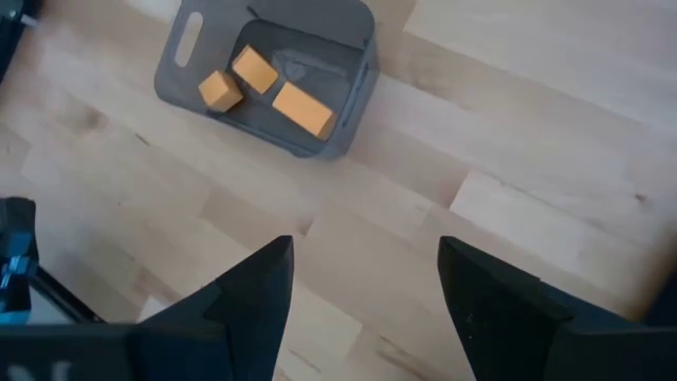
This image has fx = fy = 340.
Operator: Please work out how wide the small tan block at (255,70) is. [centimeters] Roughly is fine. Just the number.
Robot: 3
Operator: For a two-finger grasp, how wide is the plain tan block at (219,90), in centimeters? Roughly is fine. Just the number.
Robot: 4
Operator: Please report the distance between the lens and the small tan block at (255,70). [centimeters] Roughly is fine. Just the number.
Robot: 38
Operator: What's the real length of the small tan block at (255,70), longest dimension, in centimeters? Roughly is fine. Just the number.
Robot: 5
